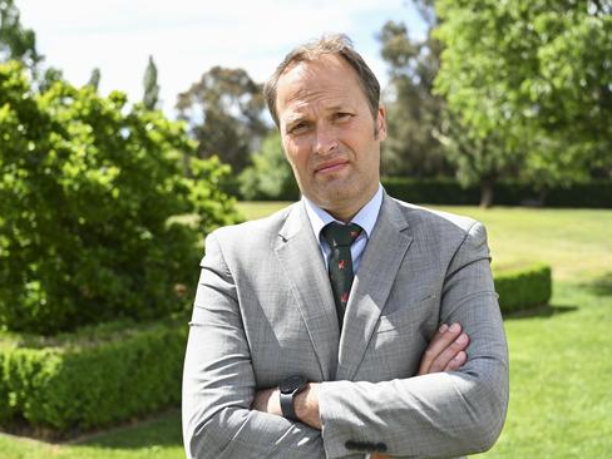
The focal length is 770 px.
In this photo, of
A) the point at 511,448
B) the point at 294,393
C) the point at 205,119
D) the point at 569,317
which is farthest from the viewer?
the point at 205,119

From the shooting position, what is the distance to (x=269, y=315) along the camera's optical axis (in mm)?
2684

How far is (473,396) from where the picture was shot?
2.56m

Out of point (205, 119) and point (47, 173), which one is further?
point (205, 119)

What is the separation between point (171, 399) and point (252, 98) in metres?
68.9

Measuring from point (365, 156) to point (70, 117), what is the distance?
22.4 feet

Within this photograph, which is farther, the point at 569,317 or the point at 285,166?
the point at 285,166

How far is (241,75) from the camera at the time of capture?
245 feet

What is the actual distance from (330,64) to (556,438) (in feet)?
20.0

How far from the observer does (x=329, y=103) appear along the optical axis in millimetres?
2617

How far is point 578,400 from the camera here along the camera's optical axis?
8.85 metres

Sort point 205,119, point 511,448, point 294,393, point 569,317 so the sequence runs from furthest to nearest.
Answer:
point 205,119, point 569,317, point 511,448, point 294,393

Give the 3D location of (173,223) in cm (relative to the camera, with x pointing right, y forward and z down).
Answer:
(-161, 956, -7)

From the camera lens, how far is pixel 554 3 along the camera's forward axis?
56.5 ft

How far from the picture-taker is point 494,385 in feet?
8.51

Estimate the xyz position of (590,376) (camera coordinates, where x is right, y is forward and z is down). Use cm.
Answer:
(371, 995, 193)

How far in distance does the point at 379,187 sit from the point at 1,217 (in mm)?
6383

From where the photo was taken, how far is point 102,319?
9.16m

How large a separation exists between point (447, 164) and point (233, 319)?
5728 cm

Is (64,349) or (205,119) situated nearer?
(64,349)

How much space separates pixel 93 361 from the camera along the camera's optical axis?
7.83 metres

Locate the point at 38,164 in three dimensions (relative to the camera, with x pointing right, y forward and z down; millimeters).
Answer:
(-2850, 8412, -689)

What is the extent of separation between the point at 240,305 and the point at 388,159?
53650mm
